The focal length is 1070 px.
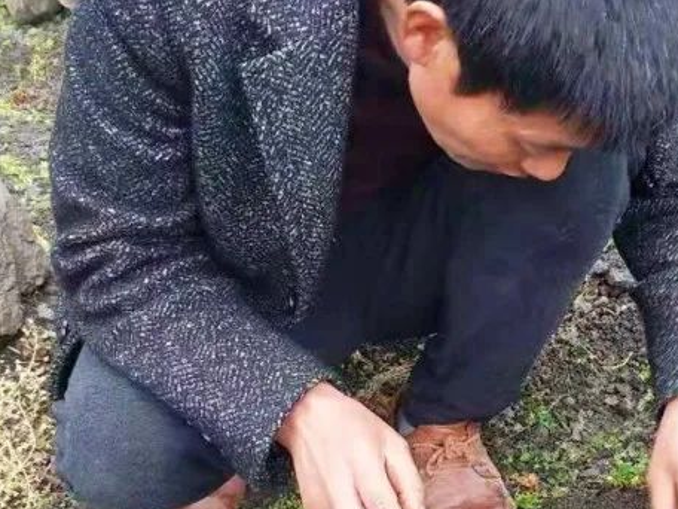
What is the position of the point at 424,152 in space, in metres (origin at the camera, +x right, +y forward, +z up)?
(0.18, 2.24, 0.21)

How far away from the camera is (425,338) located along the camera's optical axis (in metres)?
2.78

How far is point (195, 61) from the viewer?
182 centimetres

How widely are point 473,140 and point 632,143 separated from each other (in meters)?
0.25

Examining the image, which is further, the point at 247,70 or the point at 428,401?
the point at 428,401

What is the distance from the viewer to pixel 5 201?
11.1 ft

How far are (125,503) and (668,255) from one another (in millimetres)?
1245

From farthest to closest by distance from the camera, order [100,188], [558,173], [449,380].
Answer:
[449,380]
[100,188]
[558,173]

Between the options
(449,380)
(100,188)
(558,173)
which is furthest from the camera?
(449,380)

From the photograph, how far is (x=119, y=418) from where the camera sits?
7.18 feet

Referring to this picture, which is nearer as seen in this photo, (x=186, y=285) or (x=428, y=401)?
(x=186, y=285)

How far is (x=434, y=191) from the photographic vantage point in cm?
228

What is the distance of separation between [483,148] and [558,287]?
614 mm

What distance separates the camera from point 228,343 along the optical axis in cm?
196

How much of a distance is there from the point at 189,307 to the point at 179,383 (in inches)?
5.7

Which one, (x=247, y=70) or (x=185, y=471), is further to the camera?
(x=185, y=471)

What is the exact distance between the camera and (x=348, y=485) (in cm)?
174

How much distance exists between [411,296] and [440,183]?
0.30m

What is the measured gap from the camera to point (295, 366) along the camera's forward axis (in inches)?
74.9

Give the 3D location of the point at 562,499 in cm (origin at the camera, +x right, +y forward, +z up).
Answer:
(53, 248, -58)

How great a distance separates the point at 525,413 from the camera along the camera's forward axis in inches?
108

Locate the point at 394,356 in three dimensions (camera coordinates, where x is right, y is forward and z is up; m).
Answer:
(0.16, 2.99, -0.28)

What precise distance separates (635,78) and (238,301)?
912 millimetres
